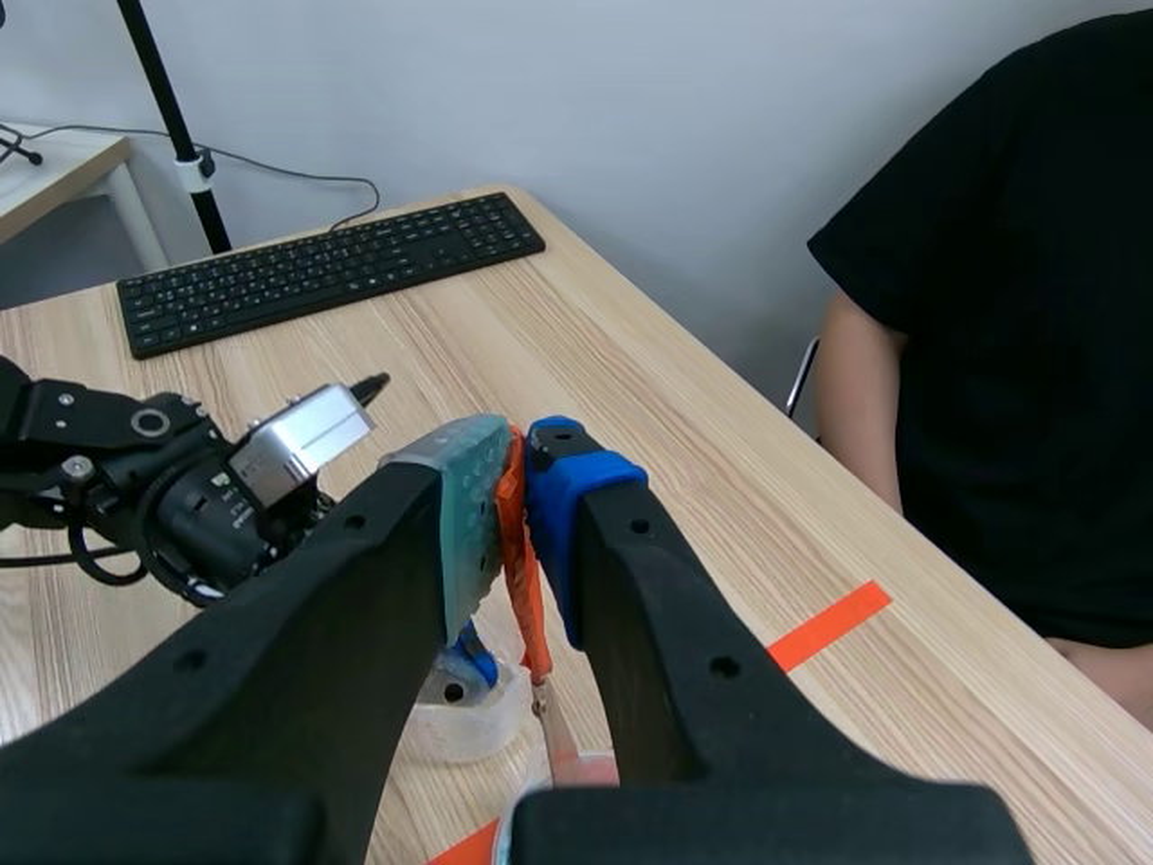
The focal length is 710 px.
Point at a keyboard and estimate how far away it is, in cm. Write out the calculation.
Location: (326, 269)
Endpoints: (124, 322), (528, 219)
Size in the image = √((528 - 124)² + (322 - 219)²) = 417 px
Physical size ≈ 42.1 cm
Distance from the camera = focal length · physical size / size in the image = 710 · 42.1 / 417 = 71.7 cm
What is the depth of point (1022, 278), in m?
0.574
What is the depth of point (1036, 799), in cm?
40.2
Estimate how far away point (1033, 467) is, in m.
0.593
